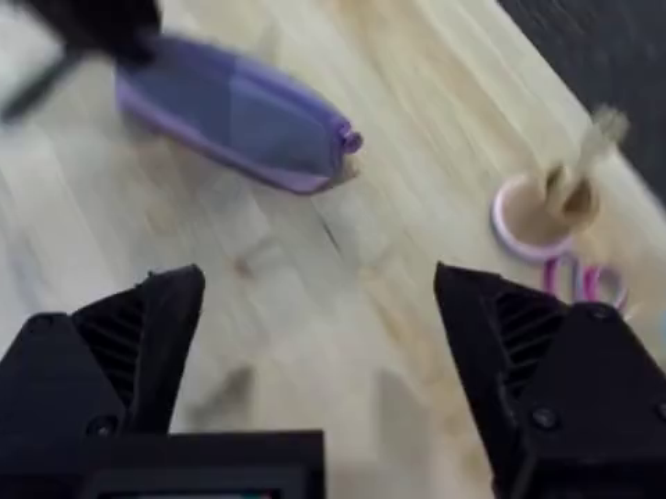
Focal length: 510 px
**Question:** In this picture, how far from the camera is the spot at pixel (246, 333), in inches? No need to be exact.
**Answer:** 17 inches

**Question:** what is distance of the spot at pixel (558, 33) to the camera
(Unit: inches) No need to be exact.
**Answer:** 68 inches

**Question:** Estimate the distance between the camera and the spot at pixel (386, 372). (Unit: inches) No need to be exact.
**Answer:** 17 inches

**Question:** farther from camera: the spot at pixel (201, 115) than the spot at pixel (264, 47)? True or false?
**Answer:** false

**Question:** distance from camera to the spot at pixel (605, 61), in inches? No need to be exact.
**Answer:** 67 inches

